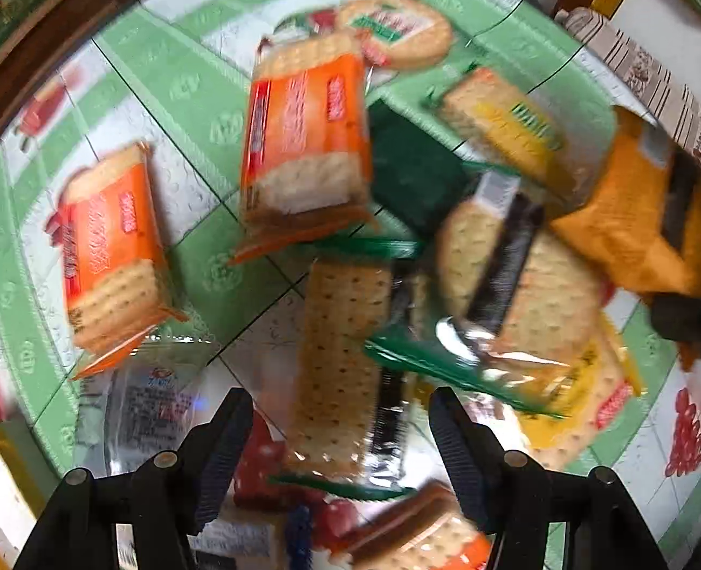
Is the spot at (501, 154) out past 0.3 meters from the camera? Reply YES or NO.
=> NO
For the spot at (145, 476) and the spot at (455, 121), whose distance to the camera is larger?
=> the spot at (455, 121)
please estimate depth for the spot at (355, 476)
Round it.
=> 0.12 meters
How far from the camera would you say the spot at (123, 197) is? Round it.
=> 0.14 meters
whats closer to the camera the spot at (382, 555) or the spot at (243, 92)
=> the spot at (382, 555)
Give the 3D distance separating the spot at (501, 154) and the spot at (382, 555). Round it.
=> 0.20 meters
